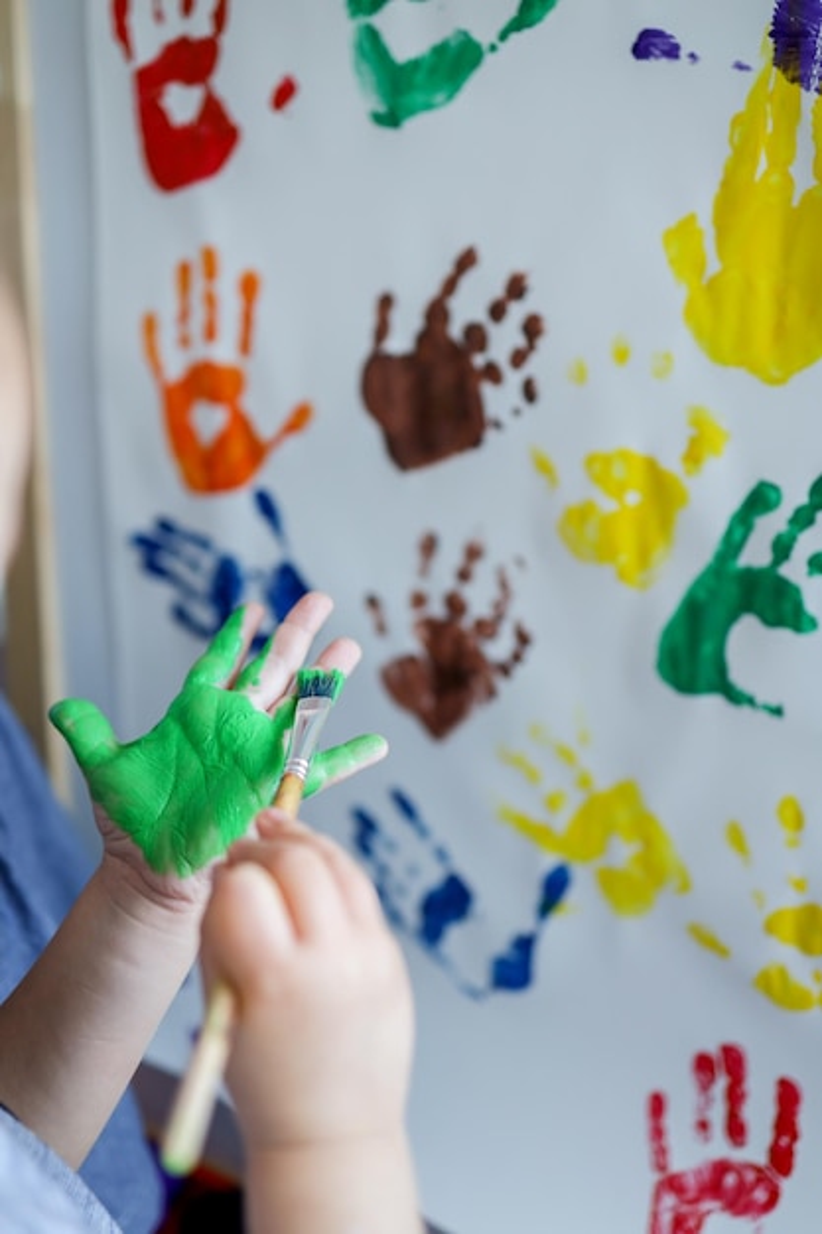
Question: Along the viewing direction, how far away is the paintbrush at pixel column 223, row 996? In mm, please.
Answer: approx. 626 millimeters

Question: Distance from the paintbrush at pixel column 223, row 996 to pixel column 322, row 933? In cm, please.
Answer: approx. 3.7 centimeters

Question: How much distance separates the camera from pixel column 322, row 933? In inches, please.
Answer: approx. 25.0 inches

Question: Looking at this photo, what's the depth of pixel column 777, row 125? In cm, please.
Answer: approx. 75.9 centimeters

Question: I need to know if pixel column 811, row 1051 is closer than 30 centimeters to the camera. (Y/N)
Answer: N

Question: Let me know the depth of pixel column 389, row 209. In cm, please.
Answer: approx. 87.9 centimeters

